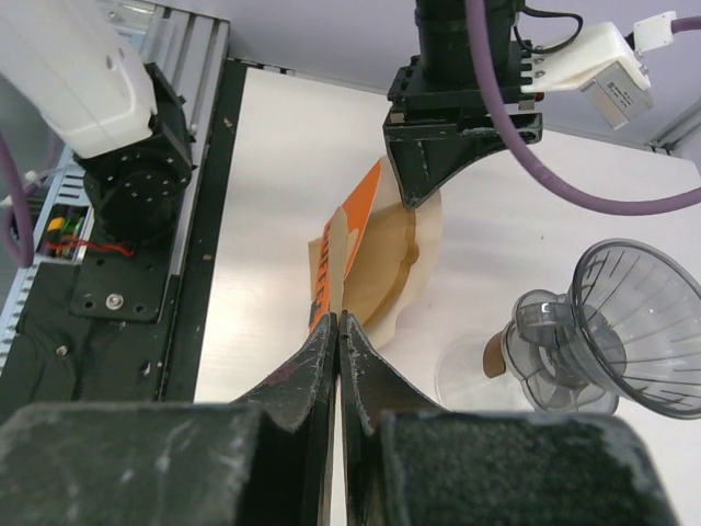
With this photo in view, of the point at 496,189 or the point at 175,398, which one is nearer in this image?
the point at 175,398

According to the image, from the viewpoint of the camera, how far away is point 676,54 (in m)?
0.596

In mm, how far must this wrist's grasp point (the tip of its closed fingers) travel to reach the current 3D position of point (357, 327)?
21

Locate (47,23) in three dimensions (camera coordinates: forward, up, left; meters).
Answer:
(0.210, 0.120, 0.149)

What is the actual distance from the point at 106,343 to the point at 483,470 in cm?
38.8

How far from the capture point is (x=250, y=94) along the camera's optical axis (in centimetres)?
51.3

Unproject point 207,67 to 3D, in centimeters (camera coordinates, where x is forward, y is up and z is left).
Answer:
(51.4, 24.0, 17.2)

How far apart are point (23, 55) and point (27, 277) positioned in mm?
214

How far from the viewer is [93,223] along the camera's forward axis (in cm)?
38.5

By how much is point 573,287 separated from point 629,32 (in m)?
0.522

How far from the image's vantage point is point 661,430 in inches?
17.94

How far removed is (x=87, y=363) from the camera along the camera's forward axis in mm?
342

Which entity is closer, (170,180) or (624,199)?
(170,180)

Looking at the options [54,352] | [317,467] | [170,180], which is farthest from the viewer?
[54,352]

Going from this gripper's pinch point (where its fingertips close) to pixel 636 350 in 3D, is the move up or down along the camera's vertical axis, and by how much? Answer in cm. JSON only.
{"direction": "down", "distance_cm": 3.5}

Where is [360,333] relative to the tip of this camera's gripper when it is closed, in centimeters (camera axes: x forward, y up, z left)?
(-2.5, 0.1, -0.7)

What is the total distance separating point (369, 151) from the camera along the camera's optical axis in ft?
1.706

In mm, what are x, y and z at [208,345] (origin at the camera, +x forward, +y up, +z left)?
(376, -69, 125)

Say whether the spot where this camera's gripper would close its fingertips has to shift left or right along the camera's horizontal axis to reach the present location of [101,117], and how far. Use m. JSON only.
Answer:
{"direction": "left", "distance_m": 0.147}

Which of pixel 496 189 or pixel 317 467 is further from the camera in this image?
pixel 496 189

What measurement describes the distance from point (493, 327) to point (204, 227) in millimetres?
319

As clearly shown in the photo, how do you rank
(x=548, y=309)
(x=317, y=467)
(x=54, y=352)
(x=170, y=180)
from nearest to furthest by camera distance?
(x=317, y=467) < (x=548, y=309) < (x=170, y=180) < (x=54, y=352)

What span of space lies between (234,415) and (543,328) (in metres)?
0.239

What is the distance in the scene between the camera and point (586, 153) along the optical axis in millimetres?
625

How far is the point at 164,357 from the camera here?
1.192 ft

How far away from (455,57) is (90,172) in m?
0.251

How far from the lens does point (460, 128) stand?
274mm
